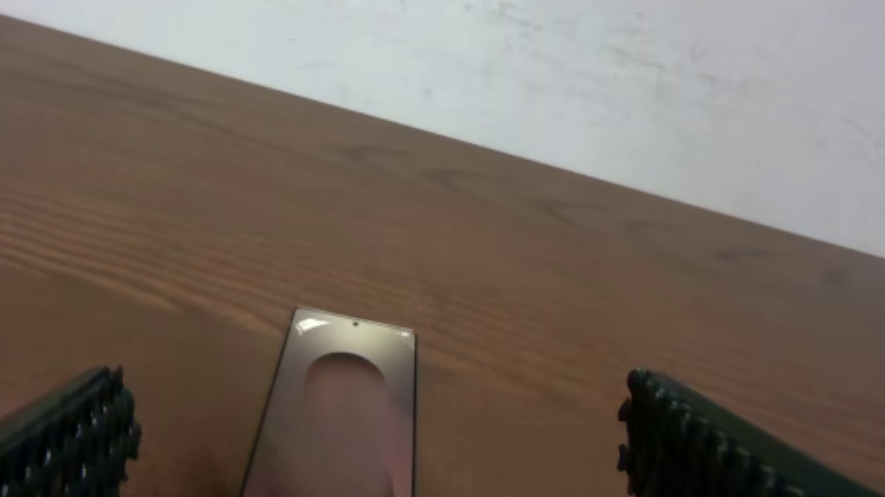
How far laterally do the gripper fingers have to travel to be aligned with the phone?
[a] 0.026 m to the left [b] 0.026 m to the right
[a] 0.026 m to the left
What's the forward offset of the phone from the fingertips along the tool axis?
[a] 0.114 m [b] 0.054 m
[a] 0.114 m
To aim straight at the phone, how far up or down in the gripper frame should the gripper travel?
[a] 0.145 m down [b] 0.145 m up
[a] 0.145 m down
